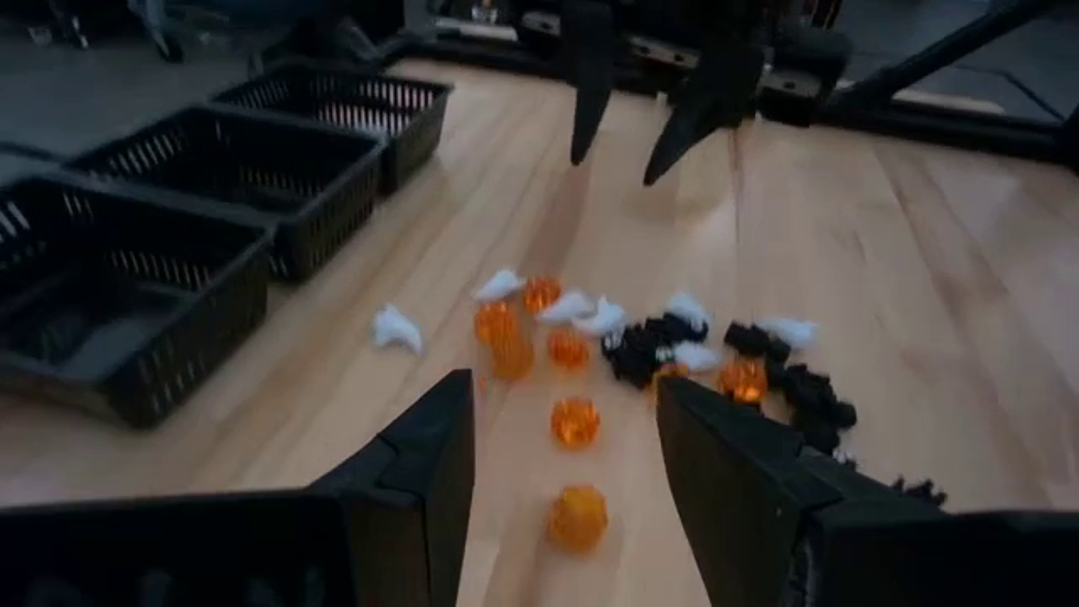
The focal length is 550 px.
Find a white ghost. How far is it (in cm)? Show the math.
Pixel: (395, 329)
Opposite edges: (373, 323), (419, 332)
Size in pixels = sqrt((419 - 373)^2 + (332 - 323)^2) = 47 px
Actual size: about 2.5 cm
Distance = focal length * actual size / size in pixels = 550 * 2.5 / 47 = 29.3 cm
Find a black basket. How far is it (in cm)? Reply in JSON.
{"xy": [137, 277], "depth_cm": 31.0}
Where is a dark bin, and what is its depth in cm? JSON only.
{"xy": [361, 102], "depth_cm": 45.7}
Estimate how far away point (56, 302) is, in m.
0.29
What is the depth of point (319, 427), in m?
0.24
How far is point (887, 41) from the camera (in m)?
3.33
